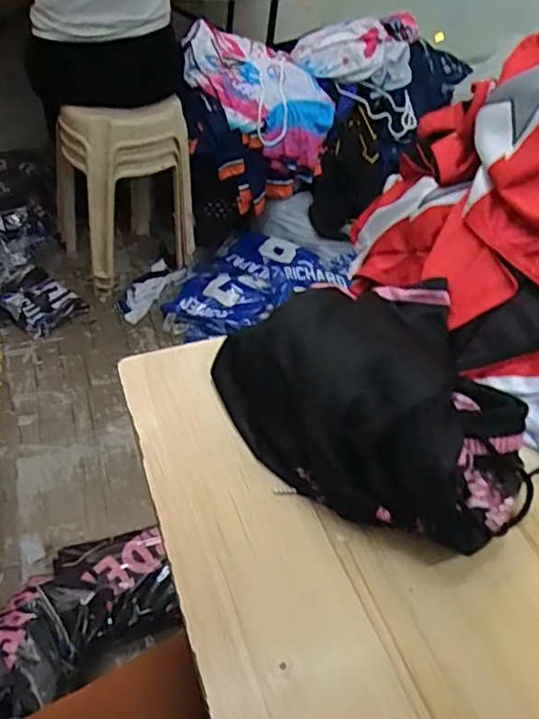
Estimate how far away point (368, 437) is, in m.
0.475
